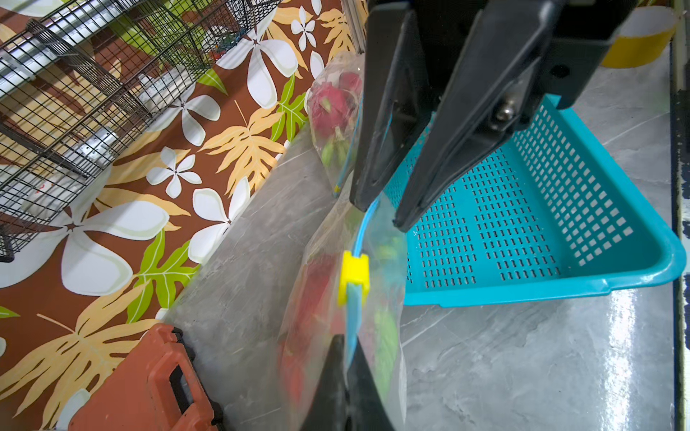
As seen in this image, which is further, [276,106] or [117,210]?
[276,106]

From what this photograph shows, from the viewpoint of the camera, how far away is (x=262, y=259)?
505mm

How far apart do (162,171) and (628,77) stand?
0.883 meters

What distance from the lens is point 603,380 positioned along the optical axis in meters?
0.251

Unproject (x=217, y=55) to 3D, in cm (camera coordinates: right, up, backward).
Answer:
(-21.1, 24.8, -40.4)

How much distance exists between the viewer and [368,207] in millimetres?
123

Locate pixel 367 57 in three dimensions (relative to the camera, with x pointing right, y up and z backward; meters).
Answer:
(0.010, 0.063, -0.104)

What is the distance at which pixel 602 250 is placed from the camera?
26.8cm

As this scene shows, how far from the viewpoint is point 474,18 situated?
9.1 centimetres

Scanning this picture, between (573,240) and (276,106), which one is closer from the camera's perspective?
(573,240)

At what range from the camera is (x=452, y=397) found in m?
0.287

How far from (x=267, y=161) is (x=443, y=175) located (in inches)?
25.41

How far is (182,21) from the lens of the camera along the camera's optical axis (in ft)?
1.471

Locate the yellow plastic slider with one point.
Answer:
[352,276]

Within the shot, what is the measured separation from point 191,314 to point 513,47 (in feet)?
2.004

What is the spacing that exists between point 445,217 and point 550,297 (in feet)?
0.649

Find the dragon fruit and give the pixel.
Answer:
(314,291)

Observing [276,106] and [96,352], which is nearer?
[96,352]

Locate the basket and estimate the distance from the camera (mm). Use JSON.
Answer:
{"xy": [522, 231], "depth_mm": 355}

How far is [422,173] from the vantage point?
9.4 centimetres
